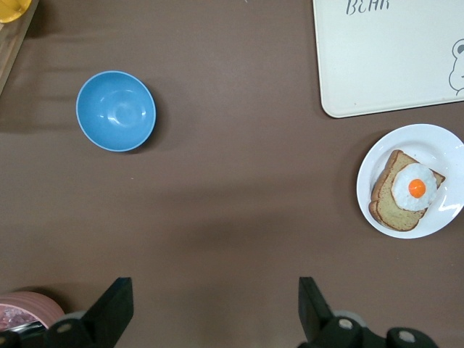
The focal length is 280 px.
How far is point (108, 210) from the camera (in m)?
0.558
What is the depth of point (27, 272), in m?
0.579
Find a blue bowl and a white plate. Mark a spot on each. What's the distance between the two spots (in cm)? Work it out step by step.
Blue bowl: at (114, 104), depth ≈ 51.3 cm
White plate: at (432, 145), depth ≈ 52.7 cm
Difference across the image ≈ 59.9 cm
Depth difference = 52.7 - 51.3 = 1.4 cm
Distance = sqrt(difference across the image^2 + depth difference^2) = sqrt(59.9^2 + 1.4^2) = 59.9 cm
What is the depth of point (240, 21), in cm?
50.1
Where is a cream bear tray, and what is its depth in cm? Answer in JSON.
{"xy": [390, 54], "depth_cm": 51.4}
